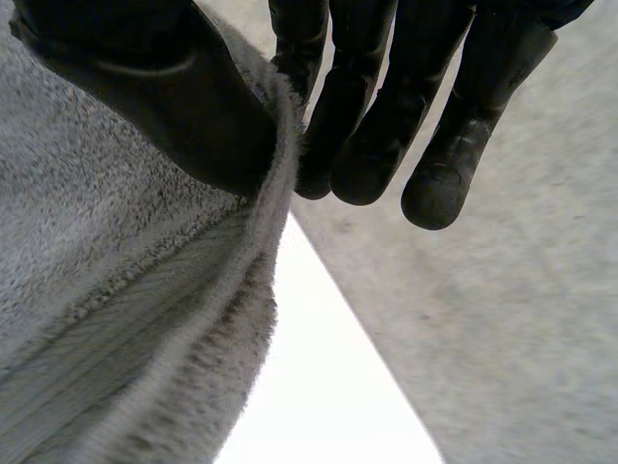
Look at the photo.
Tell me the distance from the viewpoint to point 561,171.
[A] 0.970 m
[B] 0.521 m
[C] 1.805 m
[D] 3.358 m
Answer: [B]
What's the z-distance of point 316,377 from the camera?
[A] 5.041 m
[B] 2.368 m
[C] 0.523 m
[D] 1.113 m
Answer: [C]
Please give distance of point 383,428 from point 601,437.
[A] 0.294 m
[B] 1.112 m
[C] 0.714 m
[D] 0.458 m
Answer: [A]
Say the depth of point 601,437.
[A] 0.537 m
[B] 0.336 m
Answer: [A]
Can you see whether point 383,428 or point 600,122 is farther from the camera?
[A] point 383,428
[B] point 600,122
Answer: [A]
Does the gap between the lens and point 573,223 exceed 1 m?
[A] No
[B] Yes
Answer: [A]
